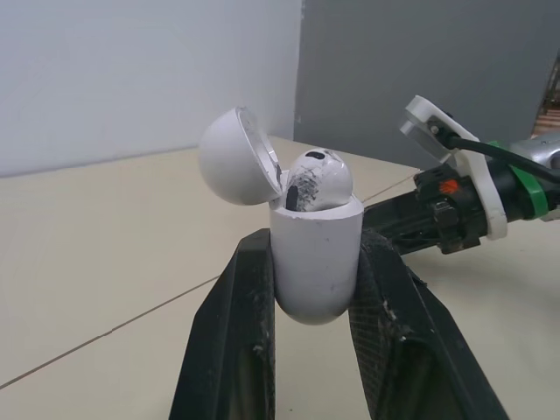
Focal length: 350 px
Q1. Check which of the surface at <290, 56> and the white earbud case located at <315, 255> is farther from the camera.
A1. The surface at <290, 56> lies farther out.

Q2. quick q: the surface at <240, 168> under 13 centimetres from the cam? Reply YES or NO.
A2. YES

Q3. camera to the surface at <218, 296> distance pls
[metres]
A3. It's roughly 0.067 metres from the lens.

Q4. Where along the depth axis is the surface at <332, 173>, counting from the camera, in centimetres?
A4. It's about 7.1 centimetres away.

